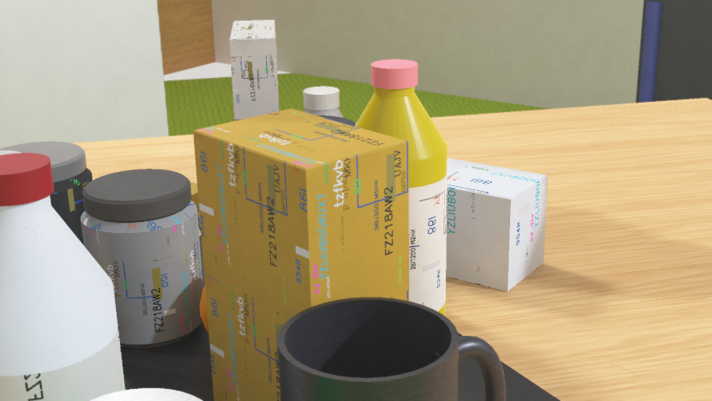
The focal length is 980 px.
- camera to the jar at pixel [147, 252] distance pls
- Looks like 62.5 cm.
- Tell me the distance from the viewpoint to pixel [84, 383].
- Depth: 40.3 cm.
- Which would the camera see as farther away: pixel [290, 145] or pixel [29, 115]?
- The more distant is pixel [29, 115].
